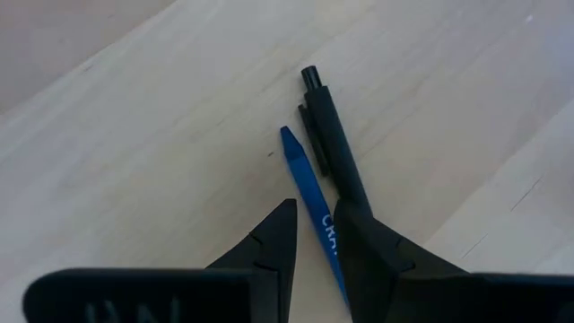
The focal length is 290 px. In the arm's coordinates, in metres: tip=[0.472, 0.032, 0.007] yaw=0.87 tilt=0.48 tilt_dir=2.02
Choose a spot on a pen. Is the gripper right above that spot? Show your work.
Pen: at (300, 165)
Going straight down, the gripper lands at: (314, 214)
Gap right in the image ≈ -0.005 m
Gap up in the image ≈ 0.019 m
Image right, in the arm's axes = (cos(yaw), sin(yaw)) = (cos(0.87), sin(0.87)) = (0.645, 0.764)
Image up, in the arm's axes = (-sin(yaw), cos(yaw)) = (-0.764, 0.645)
Move = gap right · image right + gap up · image up = -0.005 · (0.645, 0.764) + 0.019 · (-0.764, 0.645) = (-0.018, 0.008) m
New position = tip + move = (0.472, 0.032) + (-0.018, 0.008) = (0.454, 0.040) m
Distance to move = √((-0.018)² + 0.008²) = 0.01970 m
Lined up (within 0.02 m)? 0.01970 < 0.02, so yes
